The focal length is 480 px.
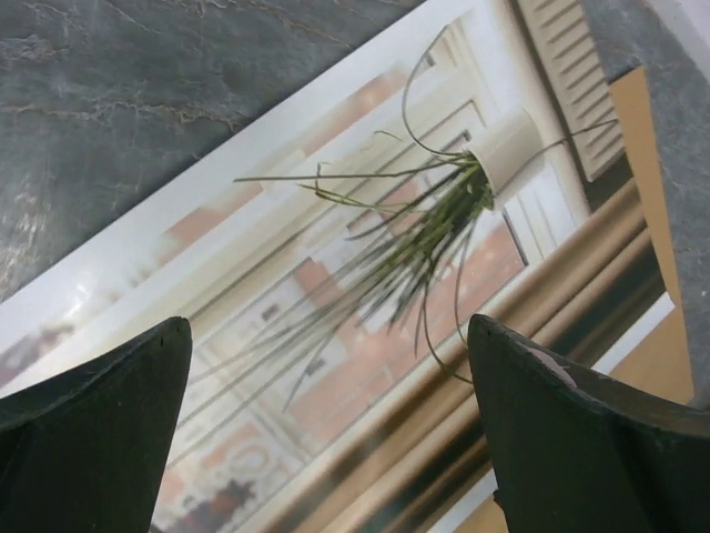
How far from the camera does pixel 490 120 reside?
27.8 cm

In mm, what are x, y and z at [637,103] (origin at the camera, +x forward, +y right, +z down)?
(329, 189, -109)

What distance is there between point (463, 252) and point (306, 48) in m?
0.14

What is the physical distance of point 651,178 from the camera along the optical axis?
350mm

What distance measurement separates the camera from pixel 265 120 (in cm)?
22.2

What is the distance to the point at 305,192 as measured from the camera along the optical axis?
238 millimetres

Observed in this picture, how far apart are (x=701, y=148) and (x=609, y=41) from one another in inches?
5.17

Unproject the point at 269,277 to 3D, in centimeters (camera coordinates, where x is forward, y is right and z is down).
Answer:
(23.8, -4.3, 0.5)

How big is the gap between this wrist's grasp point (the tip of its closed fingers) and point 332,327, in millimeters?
112

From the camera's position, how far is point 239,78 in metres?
0.21

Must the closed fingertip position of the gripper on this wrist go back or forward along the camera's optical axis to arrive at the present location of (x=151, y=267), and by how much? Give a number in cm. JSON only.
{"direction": "forward", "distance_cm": 6.5}

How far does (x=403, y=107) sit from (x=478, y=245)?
0.10 m

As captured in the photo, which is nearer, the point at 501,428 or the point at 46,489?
the point at 46,489

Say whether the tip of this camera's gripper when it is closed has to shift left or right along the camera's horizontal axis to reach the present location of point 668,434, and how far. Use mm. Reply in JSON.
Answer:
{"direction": "right", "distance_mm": 50}

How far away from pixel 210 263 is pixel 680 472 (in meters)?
0.20

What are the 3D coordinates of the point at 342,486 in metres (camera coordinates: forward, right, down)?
(0.287, -0.008, 0.132)

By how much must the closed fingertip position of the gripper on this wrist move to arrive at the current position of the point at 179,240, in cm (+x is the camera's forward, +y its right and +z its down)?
(6.7, -7.2, -3.1)

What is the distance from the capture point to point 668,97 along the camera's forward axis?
0.34m

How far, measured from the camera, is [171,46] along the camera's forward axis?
0.20 m

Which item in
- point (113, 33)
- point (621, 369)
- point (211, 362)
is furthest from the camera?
point (621, 369)

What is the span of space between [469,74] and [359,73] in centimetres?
6.8

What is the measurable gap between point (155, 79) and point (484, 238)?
0.20 metres

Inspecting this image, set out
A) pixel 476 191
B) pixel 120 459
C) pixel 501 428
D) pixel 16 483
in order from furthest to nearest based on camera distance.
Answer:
pixel 476 191, pixel 501 428, pixel 120 459, pixel 16 483

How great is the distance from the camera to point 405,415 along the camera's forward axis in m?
0.30

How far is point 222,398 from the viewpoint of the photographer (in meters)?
0.24

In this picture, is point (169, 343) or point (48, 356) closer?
point (169, 343)

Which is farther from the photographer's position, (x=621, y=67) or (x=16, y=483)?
(x=621, y=67)
